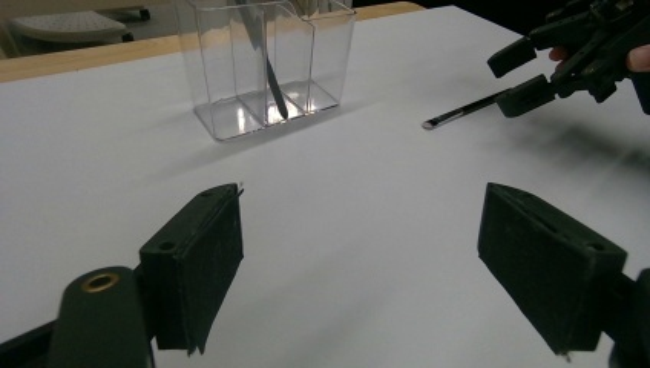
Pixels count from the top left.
From the lens, the spot at column 196, row 187 is about 9.1 inches away.
From the lens, the spot at column 384, row 158 is about 10.8 inches away.
From the lens, the brush at column 463, row 112 is about 13.2 inches away.
From the lens, the holder at column 269, row 69 is about 9.7 inches away.
From the lens, the spot at column 589, row 161 is about 12.0 inches away.
From the lens, the spot at column 304, row 307 is about 7.1 inches away.
Between the spot at column 348, row 163 and the spot at column 173, row 77, the object deeper in the scene is the spot at column 173, row 77.
